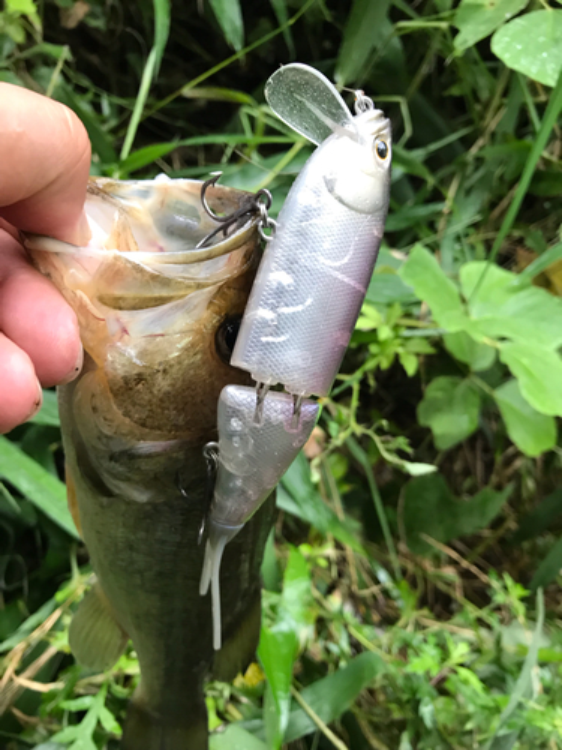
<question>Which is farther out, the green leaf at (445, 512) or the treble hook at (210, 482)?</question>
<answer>The green leaf</answer>
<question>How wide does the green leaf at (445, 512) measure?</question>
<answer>3.4 cm</answer>
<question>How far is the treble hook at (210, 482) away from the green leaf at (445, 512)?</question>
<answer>23.2 cm</answer>
